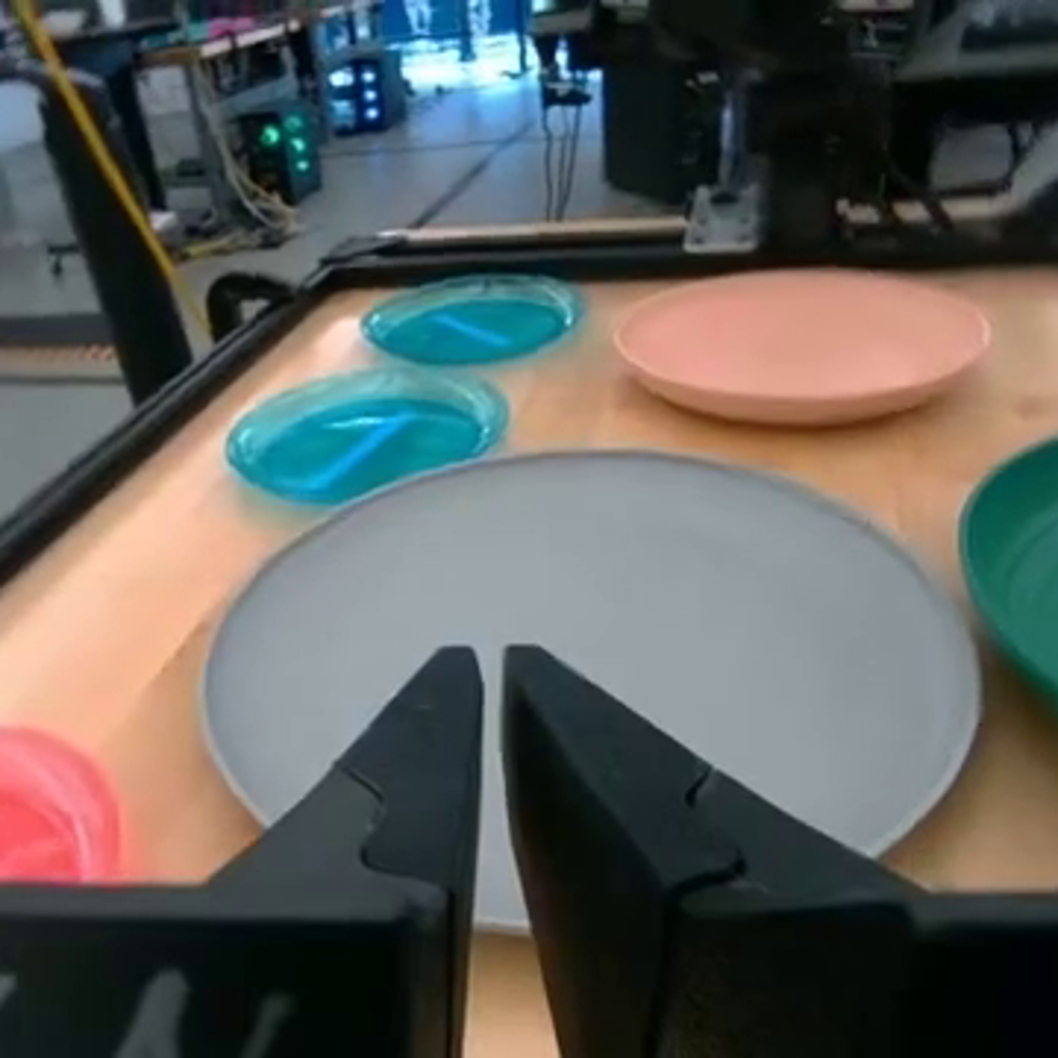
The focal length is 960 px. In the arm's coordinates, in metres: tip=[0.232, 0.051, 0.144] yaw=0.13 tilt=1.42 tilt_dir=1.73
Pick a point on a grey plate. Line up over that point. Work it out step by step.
Grey plate: pixel (633, 630)
Spot straight below the gripper: below the image
Gap right in the image ≈ 0.053 m
Gap up in the image ≈ 0.212 m
Image right, in the arm's axes = (cos(yaw), sin(yaw)) = (cos(0.13), sin(0.13)) = (0.992, 0.130)
Image up, in the arm's axes = (-sin(yaw), cos(yaw)) = (-0.130, 0.992)
Move = gap right · image right + gap up · image up = 0.053 · (0.992, 0.130) + 0.212 · (-0.130, 0.992) = (0.025, 0.217) m
Target = tip + move = (0.232, 0.051) + (0.025, 0.217) = (0.257, 0.268) m
Length of the move = √(0.025² + 0.217²) = 0.218 m
Already lined up (within 0.02 m)? 0.218 ≥ 0.02, so no
